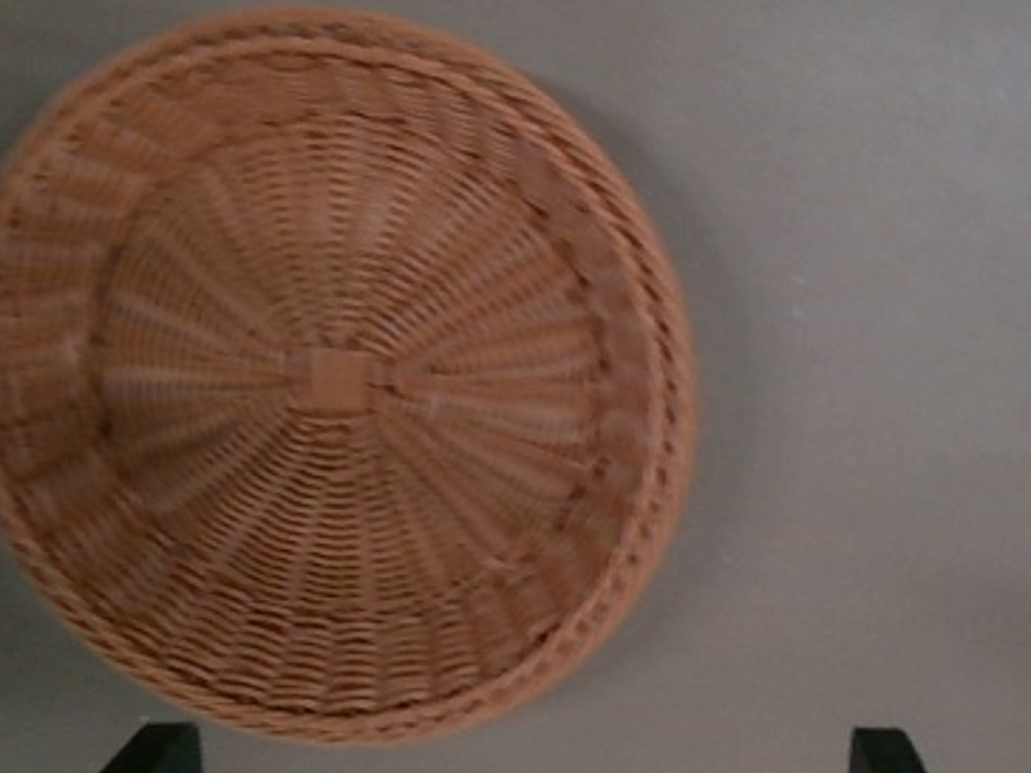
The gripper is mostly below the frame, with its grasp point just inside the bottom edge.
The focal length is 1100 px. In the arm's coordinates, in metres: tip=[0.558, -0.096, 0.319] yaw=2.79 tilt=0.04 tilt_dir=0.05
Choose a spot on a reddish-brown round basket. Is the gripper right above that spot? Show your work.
Reddish-brown round basket: pixel (321, 358)
Where the gripper would land: (610, 384)
Gap right in the picture ~ -0.122 m
Gap up in the picture ~ 0.011 m
Picture right, in the arm's axes = (cos(yaw), sin(yaw)) = (cos(2.79), sin(2.79)) = (-0.939, 0.344)
Picture up, in the arm's axes = (-sin(yaw), cos(yaw)) = (-0.344, -0.939)
Move = gap right * picture right + gap up * picture up = -0.122 * (-0.939, 0.344) + 0.011 * (-0.344, -0.939) = (0.111, -0.052) m
Target = tip + move = (0.558, -0.096) + (0.111, -0.052) = (0.669, -0.148) m
Length of the move = sqrt(0.111**2 + (-0.052)**2) = 0.123 m
Lined up (within 0.02 m)? 0.123 >= 0.02, so no
